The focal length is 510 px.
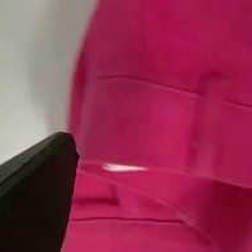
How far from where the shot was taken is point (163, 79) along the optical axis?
239mm

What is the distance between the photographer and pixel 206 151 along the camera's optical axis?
239mm

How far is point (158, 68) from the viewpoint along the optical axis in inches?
9.45

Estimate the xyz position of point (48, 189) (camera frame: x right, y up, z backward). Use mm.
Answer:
(-18, -15, -130)

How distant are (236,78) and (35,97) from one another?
123mm

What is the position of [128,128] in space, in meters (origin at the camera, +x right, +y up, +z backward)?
(0.002, -0.001, -0.234)

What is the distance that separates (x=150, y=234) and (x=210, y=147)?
3.01 inches

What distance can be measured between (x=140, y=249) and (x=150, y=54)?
0.115 meters

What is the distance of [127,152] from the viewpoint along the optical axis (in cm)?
23.2

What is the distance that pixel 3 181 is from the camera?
11.0 cm

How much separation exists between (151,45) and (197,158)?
0.057m

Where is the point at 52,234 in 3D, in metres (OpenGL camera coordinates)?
(-0.018, -0.027, -0.134)

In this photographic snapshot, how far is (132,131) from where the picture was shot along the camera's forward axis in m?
0.233

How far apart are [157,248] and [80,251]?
0.042 meters

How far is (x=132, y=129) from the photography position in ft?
0.766

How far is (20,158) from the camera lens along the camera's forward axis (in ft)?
0.420

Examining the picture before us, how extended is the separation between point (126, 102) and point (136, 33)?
35 millimetres

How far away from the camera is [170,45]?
24.3 cm
